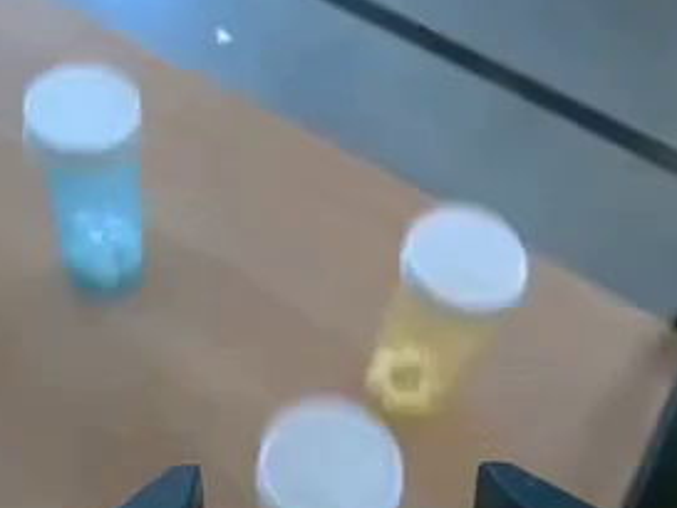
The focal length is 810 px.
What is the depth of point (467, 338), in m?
0.181
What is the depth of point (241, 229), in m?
0.248
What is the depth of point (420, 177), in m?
1.555
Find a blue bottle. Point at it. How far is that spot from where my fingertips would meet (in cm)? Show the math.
Where the fingertips would meet: at (355, 495), depth ≈ 10.9 cm
Blue bottle: at (88, 174), depth ≈ 18.4 cm
Ahead = object depth − fingertip depth = 18.4 − 10.9 = 7.5 cm
Right of the fingertips ≈ -5.4 cm
Down from the fingertips ≈ -6.1 cm
Straight-line distance = √(ahead² + right² + down²) = √(7.5² + (-5.4)² + (-6.1)²) = 11.1 cm
